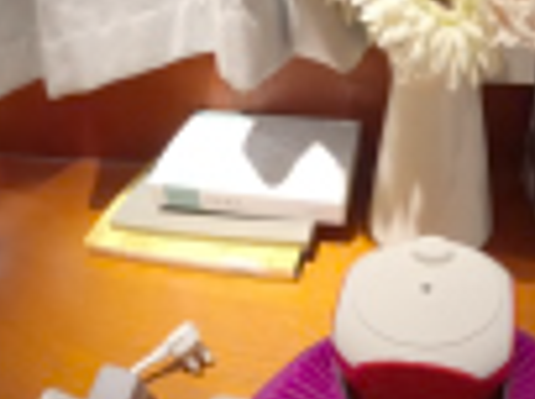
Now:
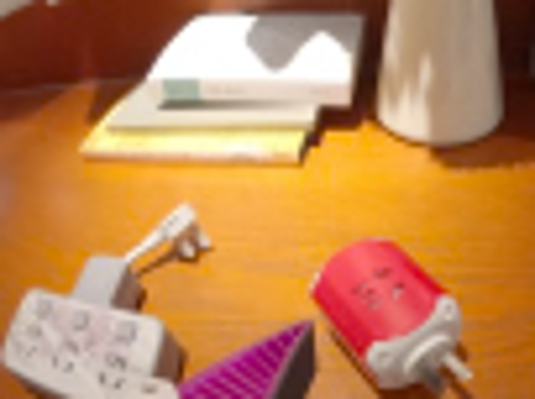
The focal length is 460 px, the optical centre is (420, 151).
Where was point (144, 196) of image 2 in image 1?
[148, 301]
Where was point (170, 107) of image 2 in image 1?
[171, 210]
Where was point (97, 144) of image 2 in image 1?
[101, 238]
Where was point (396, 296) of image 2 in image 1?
moved
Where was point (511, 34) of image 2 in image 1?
[503, 141]
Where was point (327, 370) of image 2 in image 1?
out of view
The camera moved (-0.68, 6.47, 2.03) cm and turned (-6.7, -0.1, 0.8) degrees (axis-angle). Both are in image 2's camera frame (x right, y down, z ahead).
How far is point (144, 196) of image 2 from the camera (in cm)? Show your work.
Match in image 1: (148, 301)
Lens distortion: too large to triangulate
Depth ~ 37.4 cm
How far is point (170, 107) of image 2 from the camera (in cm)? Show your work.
Match in image 1: (171, 210)
Lens distortion: too large to triangulate
Depth ~ 44.5 cm
